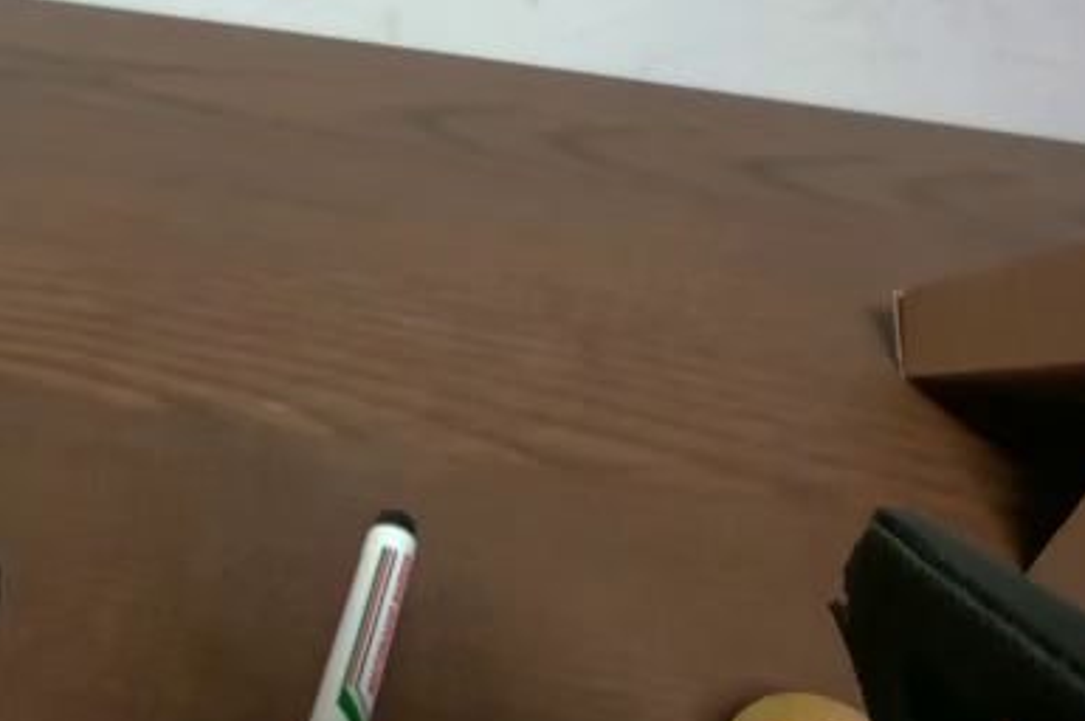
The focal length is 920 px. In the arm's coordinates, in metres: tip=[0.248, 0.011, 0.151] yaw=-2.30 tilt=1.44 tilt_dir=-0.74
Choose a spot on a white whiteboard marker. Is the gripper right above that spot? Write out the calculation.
White whiteboard marker: at (387, 556)
Where the gripper would land: below the picture
Offset right in the picture ≈ 0.011 m
Offset up in the picture ≈ 0.111 m
Picture right, in the arm's axes = (cos(yaw), sin(yaw)) = (cos(-2.30), sin(-2.30)) = (-0.666, -0.746)
Picture up, in the arm's axes = (-sin(yaw), cos(yaw)) = (0.746, -0.666)
Move = offset right * picture right + offset up * picture up = 0.011 * (-0.666, -0.746) + 0.111 * (0.746, -0.666) = (0.075, -0.082) m
New position = tip + move = (0.248, 0.011) + (0.075, -0.082) = (0.323, -0.071) m
Length of the move = sqrt(0.075^2 + (-0.082)^2) = 0.111 m
Lined up (within 0.02 m)? 0.111 >= 0.02, so no
